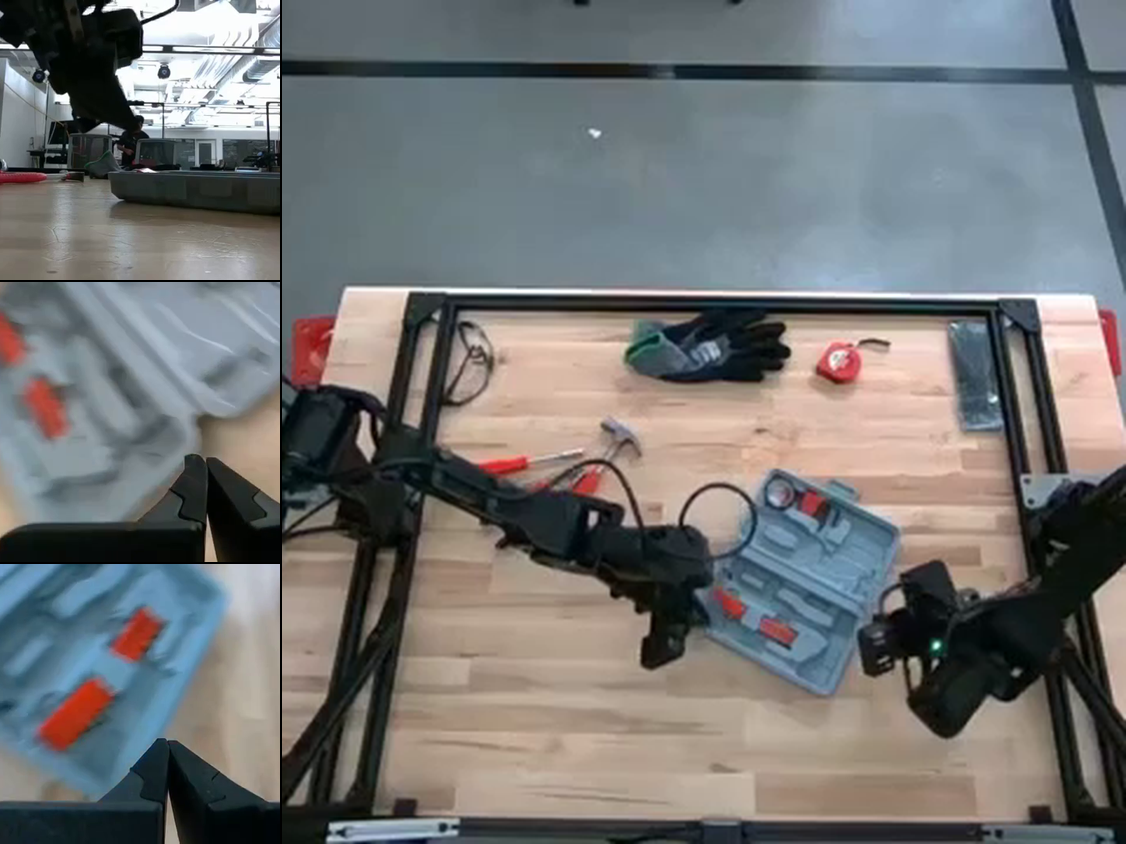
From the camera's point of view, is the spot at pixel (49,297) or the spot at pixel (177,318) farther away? spot at pixel (49,297)
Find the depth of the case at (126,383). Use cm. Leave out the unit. 17
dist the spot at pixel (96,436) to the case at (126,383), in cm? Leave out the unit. 4
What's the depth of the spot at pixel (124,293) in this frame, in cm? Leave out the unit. 18
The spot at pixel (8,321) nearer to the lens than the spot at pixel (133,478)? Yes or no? No.
